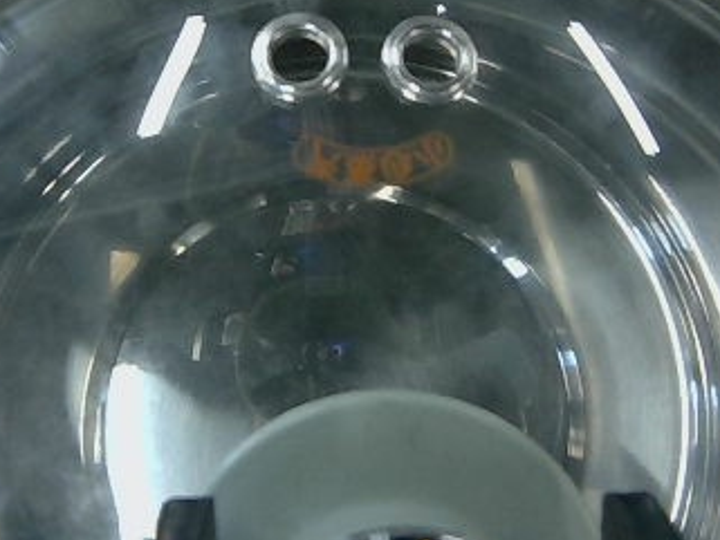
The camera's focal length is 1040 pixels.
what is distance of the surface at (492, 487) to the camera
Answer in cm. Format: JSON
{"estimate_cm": 15.8}

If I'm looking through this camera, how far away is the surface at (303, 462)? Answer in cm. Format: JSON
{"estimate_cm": 16.0}

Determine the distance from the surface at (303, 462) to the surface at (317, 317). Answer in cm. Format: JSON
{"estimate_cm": 7.5}

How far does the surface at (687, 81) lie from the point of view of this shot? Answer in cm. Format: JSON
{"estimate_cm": 19.8}

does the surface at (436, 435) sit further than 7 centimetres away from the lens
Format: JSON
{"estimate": true}

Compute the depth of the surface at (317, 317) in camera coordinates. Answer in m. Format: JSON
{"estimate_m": 0.233}

